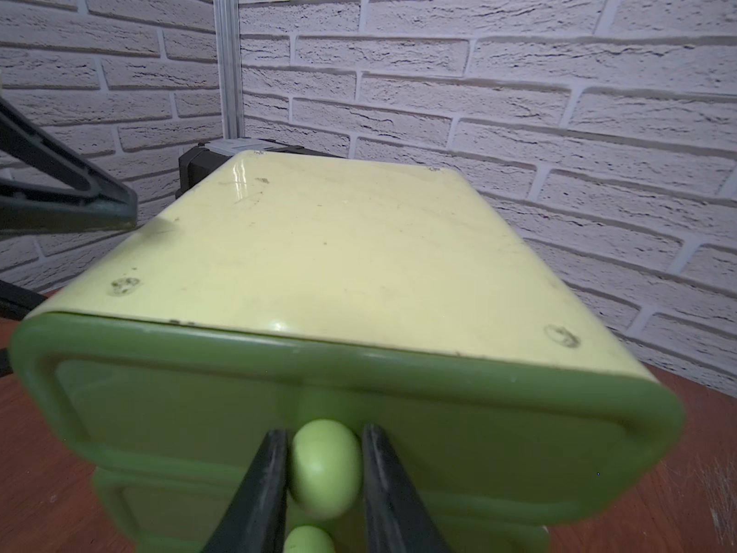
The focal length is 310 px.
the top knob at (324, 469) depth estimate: 8 centimeters.
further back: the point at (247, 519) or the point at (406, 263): The point at (406, 263).
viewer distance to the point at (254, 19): 58 centimeters.
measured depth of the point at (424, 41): 47 centimeters.
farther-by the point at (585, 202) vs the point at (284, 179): 26 centimeters.
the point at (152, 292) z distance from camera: 8 centimeters.
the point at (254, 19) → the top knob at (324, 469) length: 75 centimeters.
